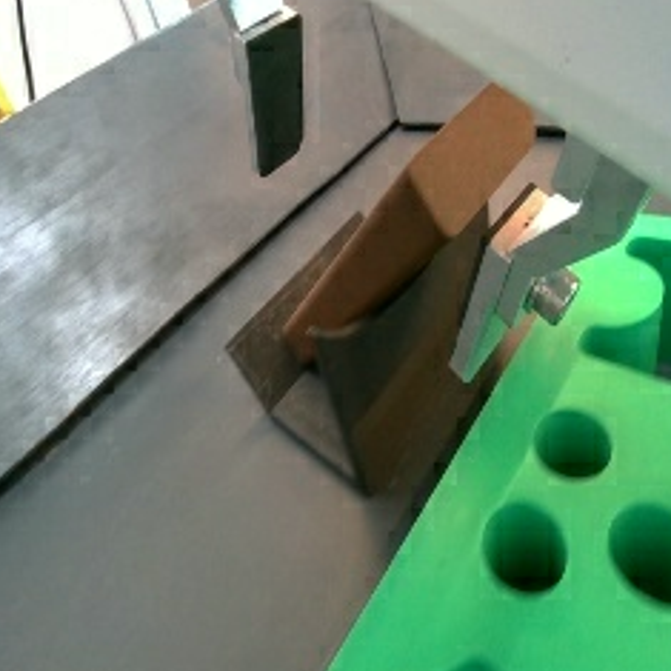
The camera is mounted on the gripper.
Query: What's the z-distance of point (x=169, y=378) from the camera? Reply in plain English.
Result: The camera sees point (x=169, y=378) at a depth of 332 mm.
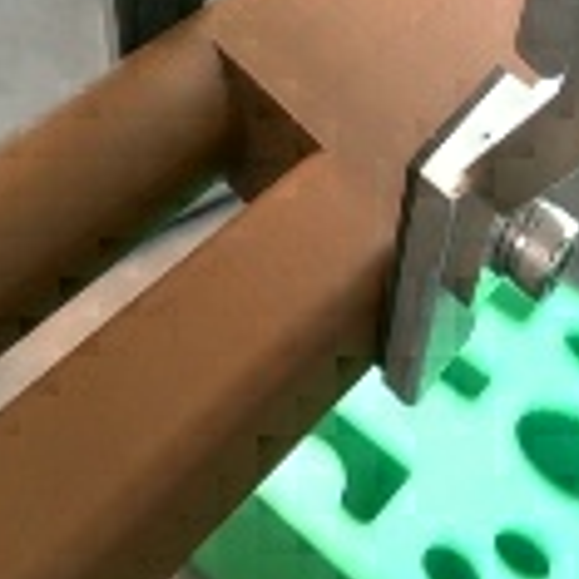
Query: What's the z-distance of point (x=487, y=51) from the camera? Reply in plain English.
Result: The camera sees point (x=487, y=51) at a depth of 150 mm.
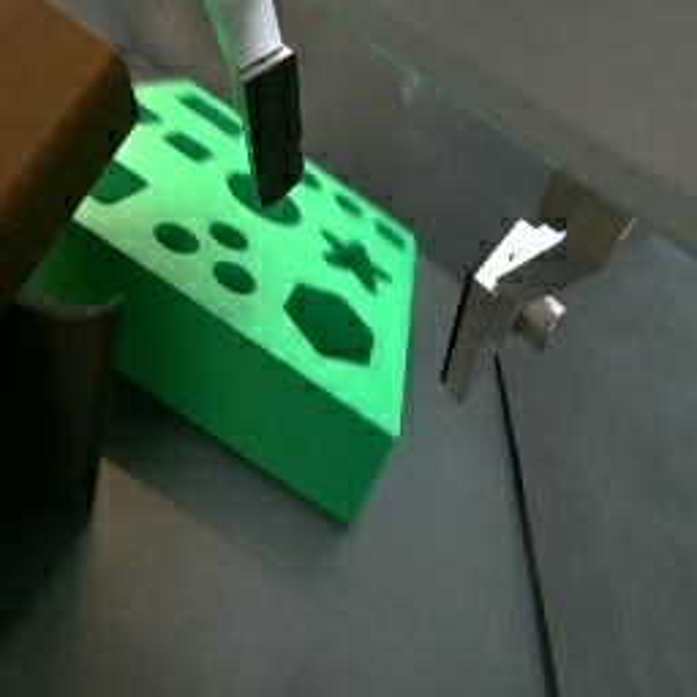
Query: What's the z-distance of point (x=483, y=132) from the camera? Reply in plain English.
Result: The camera sees point (x=483, y=132) at a depth of 487 mm.
